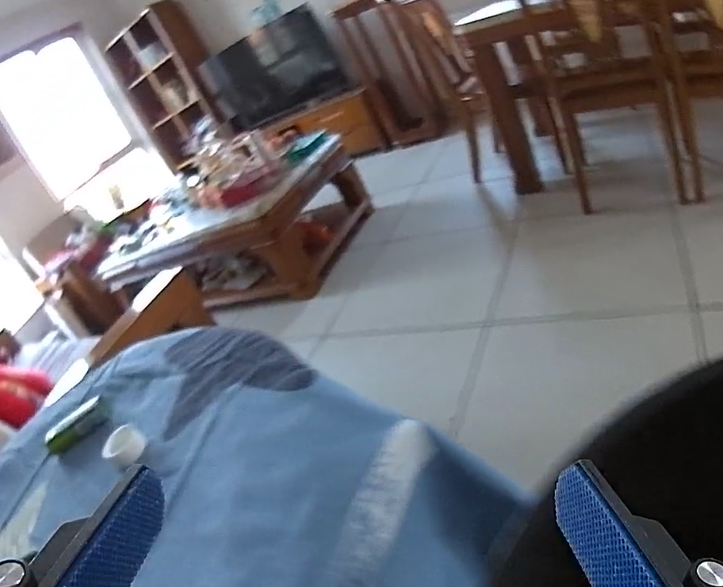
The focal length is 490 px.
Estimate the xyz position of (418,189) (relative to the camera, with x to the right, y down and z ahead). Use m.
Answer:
(0.325, -0.592, 2.747)

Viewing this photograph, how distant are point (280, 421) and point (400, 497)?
0.110 meters

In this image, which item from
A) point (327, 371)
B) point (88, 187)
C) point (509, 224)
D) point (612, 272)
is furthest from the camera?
point (88, 187)

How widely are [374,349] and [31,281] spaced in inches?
125.92

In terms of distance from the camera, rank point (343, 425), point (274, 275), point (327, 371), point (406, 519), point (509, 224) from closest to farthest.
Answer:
1. point (406, 519)
2. point (343, 425)
3. point (327, 371)
4. point (509, 224)
5. point (274, 275)

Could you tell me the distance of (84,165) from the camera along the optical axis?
3.922 meters

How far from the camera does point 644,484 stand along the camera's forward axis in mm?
208

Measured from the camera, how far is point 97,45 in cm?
405.4

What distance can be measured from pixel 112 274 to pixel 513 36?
2421 mm

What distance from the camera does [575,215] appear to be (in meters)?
1.880

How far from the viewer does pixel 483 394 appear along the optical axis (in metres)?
1.346

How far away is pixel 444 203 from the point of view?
2.461 meters

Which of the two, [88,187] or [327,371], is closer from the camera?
[327,371]

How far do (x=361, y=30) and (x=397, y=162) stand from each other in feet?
3.618

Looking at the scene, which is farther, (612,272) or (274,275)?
(274,275)

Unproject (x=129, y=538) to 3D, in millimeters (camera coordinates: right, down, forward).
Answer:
(-48, 50, 84)

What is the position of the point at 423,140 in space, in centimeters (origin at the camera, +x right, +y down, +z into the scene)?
(44.9, -111.2, 343.0)

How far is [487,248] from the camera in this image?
196.4cm

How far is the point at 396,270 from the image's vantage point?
212.4 centimetres

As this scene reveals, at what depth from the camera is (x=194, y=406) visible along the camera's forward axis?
1.331ft

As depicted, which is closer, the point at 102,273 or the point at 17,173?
the point at 102,273

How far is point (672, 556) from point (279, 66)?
13.709ft

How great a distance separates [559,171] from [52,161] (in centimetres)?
399.0
